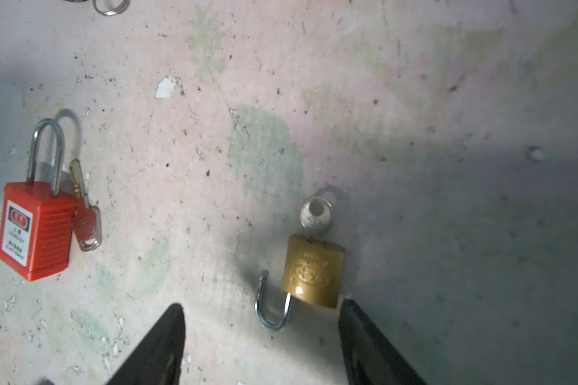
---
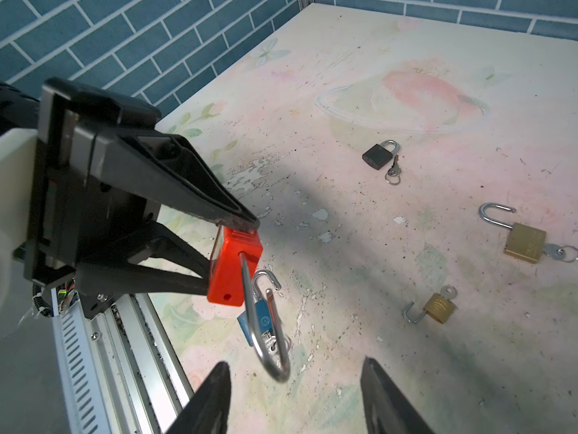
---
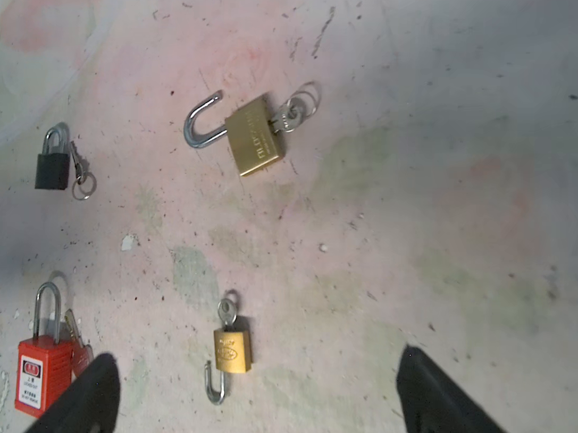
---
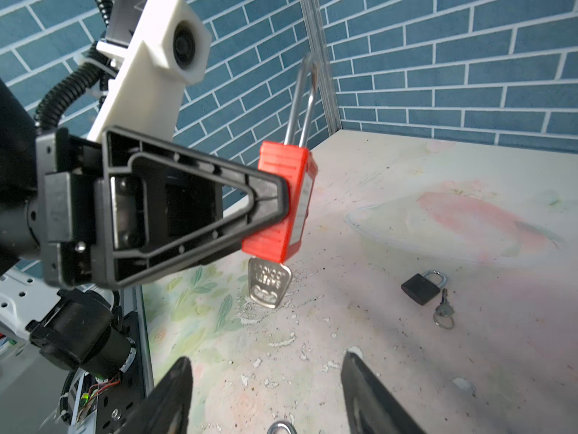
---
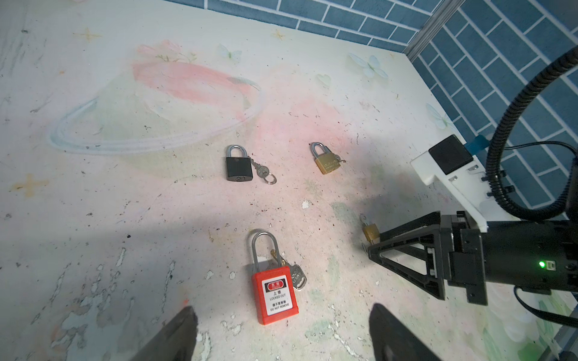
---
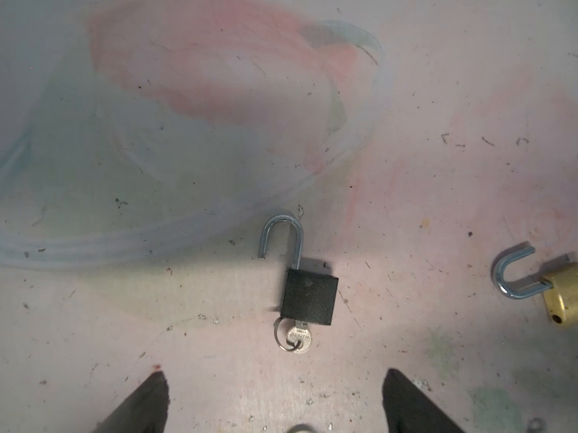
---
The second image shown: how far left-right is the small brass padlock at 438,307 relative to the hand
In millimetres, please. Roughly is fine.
right by 148

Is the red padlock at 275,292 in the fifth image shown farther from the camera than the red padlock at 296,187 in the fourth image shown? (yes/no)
yes

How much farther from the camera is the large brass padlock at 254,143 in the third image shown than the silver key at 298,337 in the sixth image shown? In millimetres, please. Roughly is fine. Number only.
45

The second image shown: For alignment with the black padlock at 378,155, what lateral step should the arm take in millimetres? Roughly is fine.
right by 129

